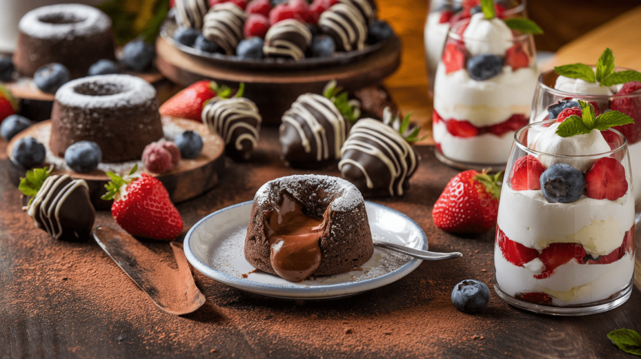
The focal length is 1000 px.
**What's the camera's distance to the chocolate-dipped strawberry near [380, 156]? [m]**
0.737 m

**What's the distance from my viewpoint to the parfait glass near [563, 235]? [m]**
0.558 m

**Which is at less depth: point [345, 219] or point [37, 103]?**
Point [345, 219]

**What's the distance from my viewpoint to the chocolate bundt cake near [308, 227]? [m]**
0.621 m

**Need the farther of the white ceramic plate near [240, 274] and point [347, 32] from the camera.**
Point [347, 32]

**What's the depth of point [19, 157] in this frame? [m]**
0.739 m

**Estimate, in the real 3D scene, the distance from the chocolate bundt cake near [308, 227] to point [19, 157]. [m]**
0.249 m

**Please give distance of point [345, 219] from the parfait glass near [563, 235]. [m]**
0.131 m

